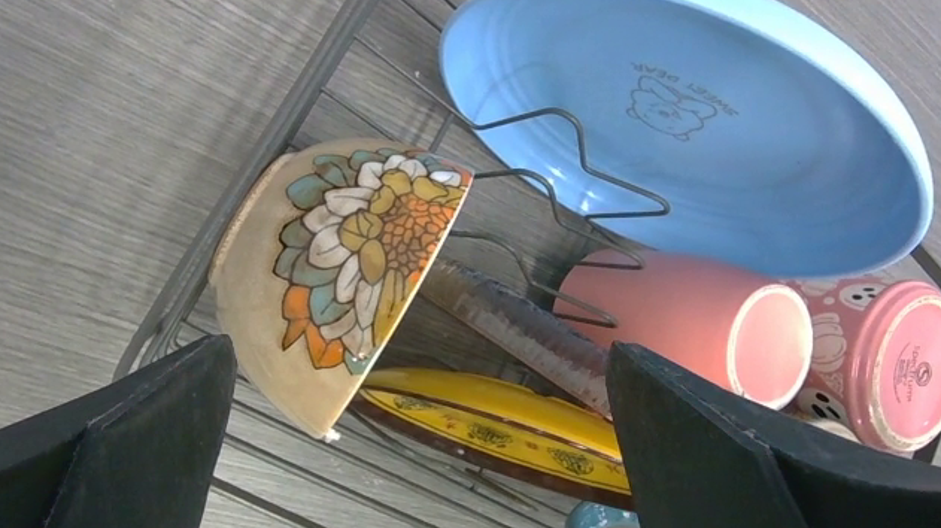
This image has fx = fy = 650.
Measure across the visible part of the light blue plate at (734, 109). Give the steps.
Actual span: about 17.5 cm
Opposite edges: (449, 23), (933, 205)
Apparent span = sqrt((933 - 449)^2 + (205 - 23)^2) = 517 px
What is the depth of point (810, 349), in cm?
28.9
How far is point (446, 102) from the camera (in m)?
0.34
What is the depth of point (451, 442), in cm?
33.0
